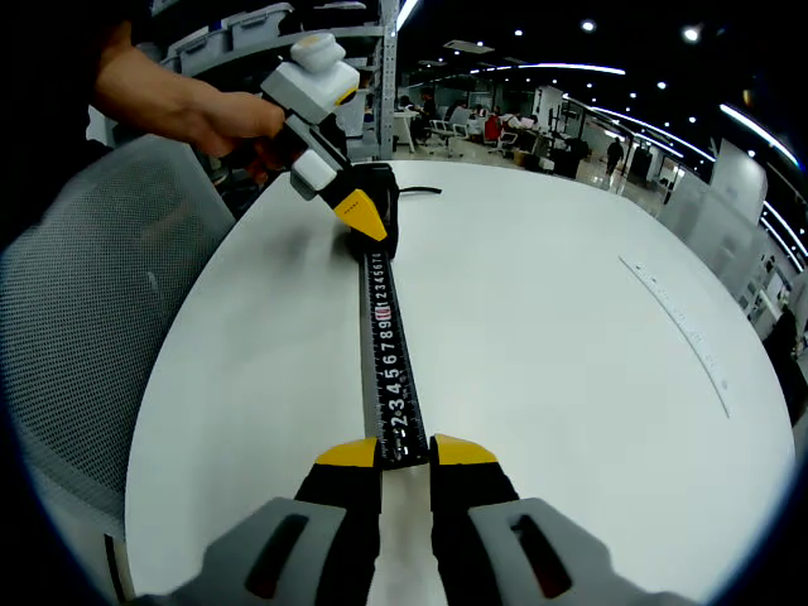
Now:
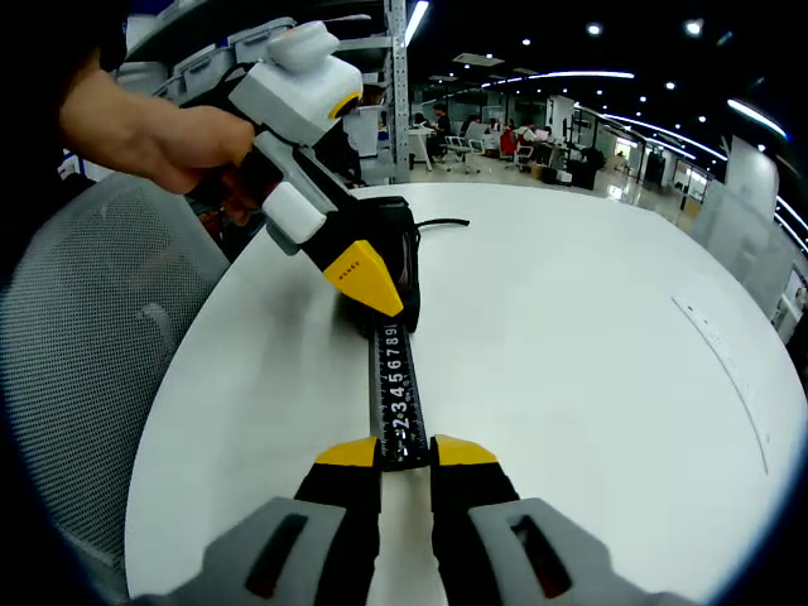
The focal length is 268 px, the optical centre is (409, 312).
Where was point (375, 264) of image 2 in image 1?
[368, 204]
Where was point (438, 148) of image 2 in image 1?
[422, 131]
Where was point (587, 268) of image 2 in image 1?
[542, 229]
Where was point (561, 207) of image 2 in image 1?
[528, 185]
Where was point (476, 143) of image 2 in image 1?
[460, 127]
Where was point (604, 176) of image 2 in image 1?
[587, 166]
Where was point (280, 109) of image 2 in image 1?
[303, 99]
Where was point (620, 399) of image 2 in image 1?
[560, 316]
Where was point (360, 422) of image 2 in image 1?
[353, 315]
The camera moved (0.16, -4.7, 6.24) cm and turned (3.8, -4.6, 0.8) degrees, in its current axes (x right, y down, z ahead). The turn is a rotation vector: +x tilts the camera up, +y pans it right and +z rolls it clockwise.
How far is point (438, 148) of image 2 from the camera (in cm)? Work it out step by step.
Same point in image 1: (422, 131)
Lens distortion: too large to triangulate
Depth: about 408.1 cm
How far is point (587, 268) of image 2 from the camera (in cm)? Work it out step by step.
Same point in image 1: (542, 229)
Lens distortion: too large to triangulate
Depth: about 27.0 cm
